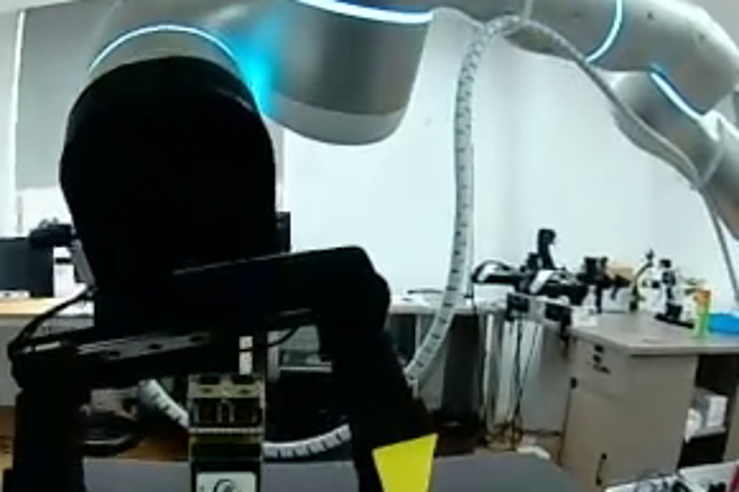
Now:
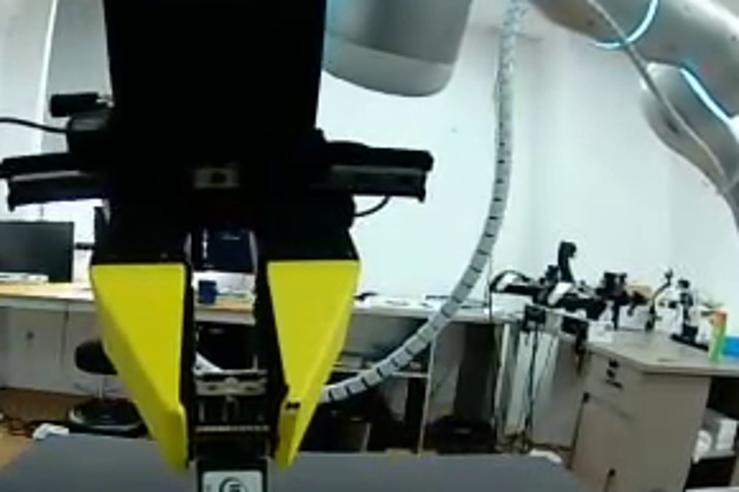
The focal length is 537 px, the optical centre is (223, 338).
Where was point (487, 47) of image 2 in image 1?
[453, 47]
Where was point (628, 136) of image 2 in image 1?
[602, 123]
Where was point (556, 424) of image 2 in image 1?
[545, 411]
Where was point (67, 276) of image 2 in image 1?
[49, 291]
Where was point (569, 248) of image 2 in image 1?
[548, 235]
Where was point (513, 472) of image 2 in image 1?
[499, 474]
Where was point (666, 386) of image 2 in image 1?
[653, 367]
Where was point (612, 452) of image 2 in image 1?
[603, 436]
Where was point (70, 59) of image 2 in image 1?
[41, 73]
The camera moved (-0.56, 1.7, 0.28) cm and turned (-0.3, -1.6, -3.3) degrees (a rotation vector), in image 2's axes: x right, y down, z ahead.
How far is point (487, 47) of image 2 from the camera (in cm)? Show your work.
Match in image 1: (453, 47)
Lens distortion: too large to triangulate
Depth by eye ≈ 263.8 cm
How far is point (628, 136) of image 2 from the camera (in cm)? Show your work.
Match in image 1: (602, 123)
Lens distortion: too large to triangulate
Depth by eye ≈ 242.7 cm
